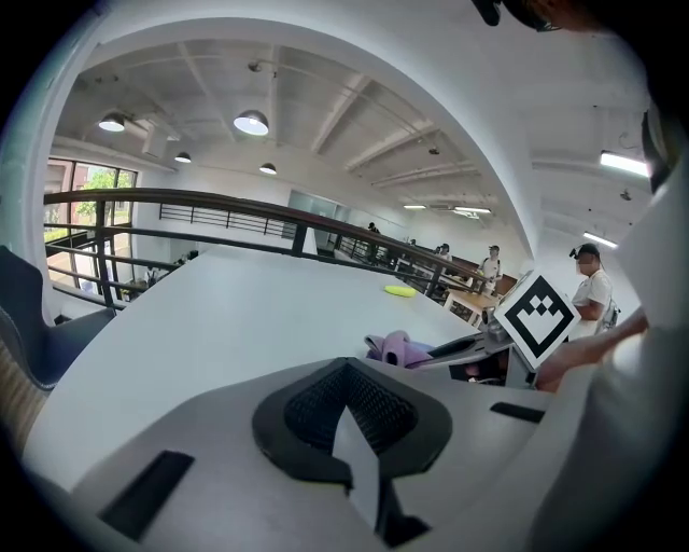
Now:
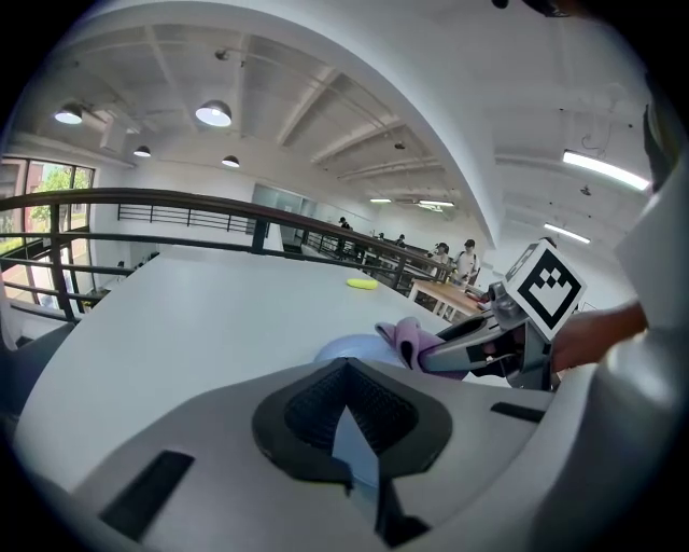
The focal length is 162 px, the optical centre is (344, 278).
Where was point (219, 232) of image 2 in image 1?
[256, 234]
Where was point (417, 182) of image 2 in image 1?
[452, 188]
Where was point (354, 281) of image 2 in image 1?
[392, 288]
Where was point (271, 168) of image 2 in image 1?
[307, 175]
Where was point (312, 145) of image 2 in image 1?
[346, 152]
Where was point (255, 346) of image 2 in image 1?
[302, 346]
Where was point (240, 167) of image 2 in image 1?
[277, 174]
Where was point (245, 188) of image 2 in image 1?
[282, 193]
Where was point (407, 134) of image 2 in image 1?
[441, 139]
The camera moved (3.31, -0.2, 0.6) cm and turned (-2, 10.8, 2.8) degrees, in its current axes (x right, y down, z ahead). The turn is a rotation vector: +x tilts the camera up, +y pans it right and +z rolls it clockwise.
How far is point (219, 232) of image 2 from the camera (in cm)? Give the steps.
In image 1: (256, 234)
Lens distortion: too large to triangulate
Estimated depth: about 445.9 cm
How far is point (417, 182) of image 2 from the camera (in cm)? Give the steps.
In image 1: (452, 188)
Lens distortion: too large to triangulate
Estimated depth: about 458.2 cm
